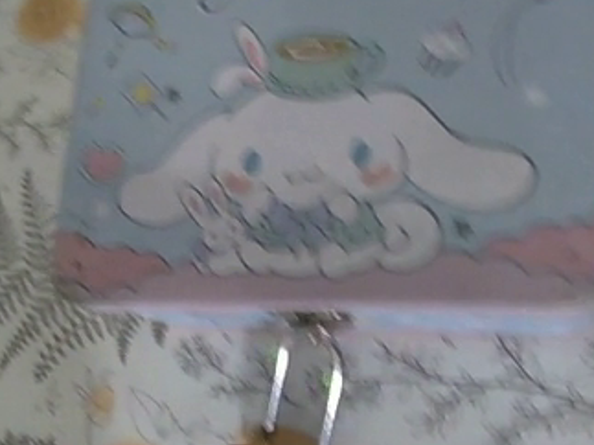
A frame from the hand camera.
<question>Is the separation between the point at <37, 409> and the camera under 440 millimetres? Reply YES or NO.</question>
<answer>YES</answer>
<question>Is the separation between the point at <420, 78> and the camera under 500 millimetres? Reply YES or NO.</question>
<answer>YES</answer>
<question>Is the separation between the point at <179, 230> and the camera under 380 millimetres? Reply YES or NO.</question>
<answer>YES</answer>
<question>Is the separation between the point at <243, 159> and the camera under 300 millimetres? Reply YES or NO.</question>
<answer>YES</answer>
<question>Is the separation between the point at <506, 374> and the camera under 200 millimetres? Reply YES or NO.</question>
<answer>NO</answer>
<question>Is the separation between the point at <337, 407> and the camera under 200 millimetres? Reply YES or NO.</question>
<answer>NO</answer>
